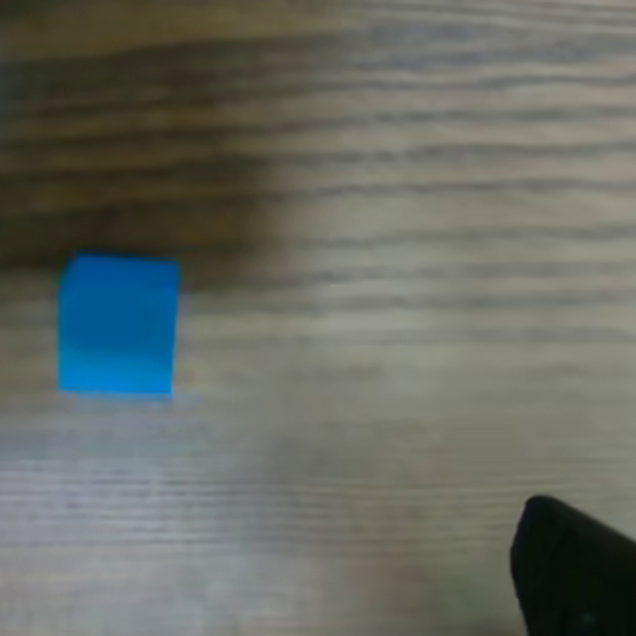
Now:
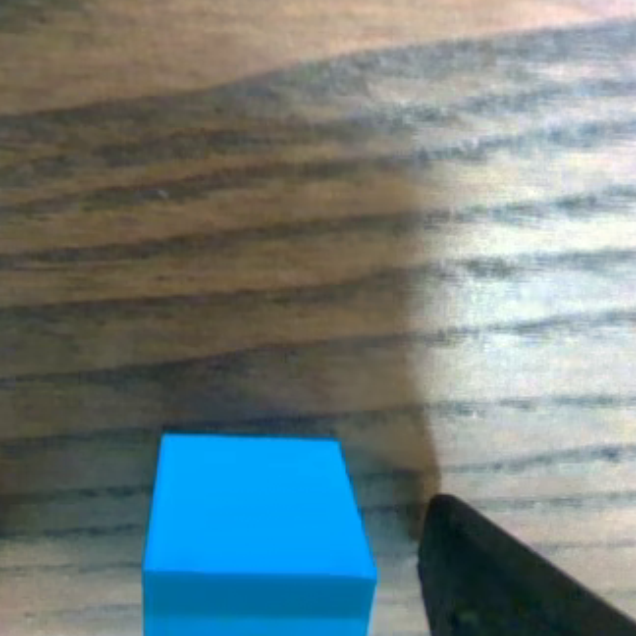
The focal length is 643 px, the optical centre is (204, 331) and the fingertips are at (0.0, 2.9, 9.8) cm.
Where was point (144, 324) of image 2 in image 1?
[64, 187]
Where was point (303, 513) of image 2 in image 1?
[146, 280]
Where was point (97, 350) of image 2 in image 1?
[38, 201]
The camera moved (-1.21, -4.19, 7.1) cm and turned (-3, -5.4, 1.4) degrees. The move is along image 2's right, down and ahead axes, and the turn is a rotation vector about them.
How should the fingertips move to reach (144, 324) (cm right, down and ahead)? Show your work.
In image 1: (64, 187)
Lens distortion: small
Corrected for the turn = (64, 187) rotated by (3, 5.4, -1.4) degrees = (121, 157)
Shift in y = 157 - 324 = -167 px
Pixels from centre = 157 - 331 = -174 px
Depth = (focal length * move down - pixels from centre * move ahead) / shift = (643 * (-4.19) - (-174) * 7.1) / (-167) = (-2694.17 - (-1235.4)) / (-167) = -1458.77 / (-167) = 8.7 cm
Right of the camera = (x - centre x) * depth / focal length = (144 - 204) * 8.7 / 643 = -0.8 cm
Down from the camera = (y - centre y) * depth / focal length = (324 - 331) * 8.7 / 643 = -0.1 cm
Offset = (right, down, depth) - fingertips = (-0.8, -0.1, 8.7) - (0.0, 2.9, 9.8) = (-0.8, -3.0, -1.1) cm
Between the fingers? no
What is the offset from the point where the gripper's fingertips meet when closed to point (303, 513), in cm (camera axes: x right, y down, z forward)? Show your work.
In image 1: (146, 280)
Lens distortion: small
Corrected for the turn = (146, 280) rotated by (3, 5.4, -1.4) degrees = (205, 247)
Shift in y = 247 - 513 = -266 px
Pixels from centre = 247 - 331 = -84 px
Depth = (focal length * move down - pixels from centre * move ahead) / shift = (643 * (-4.19) - (-84) * 7.1) / (-266) = (-2694.17 - (-596.4)) / (-266) = -2097.77 / (-266) = 7.9 cm
Right of the camera = (x - centre x) * depth / focal length = (303 - 204) * 7.9 / 643 = 1.2 cm
Down from the camera = (y - centre y) * depth / focal length = (513 - 331) * 7.9 / 643 = 2.2 cm
Offset = (right, down, depth) - fingertips = (1.2, 2.2, 7.9) - (0.0, 2.9, 9.8) = (1.2, -0.7, -1.9) cm
Between the fingers? maybe
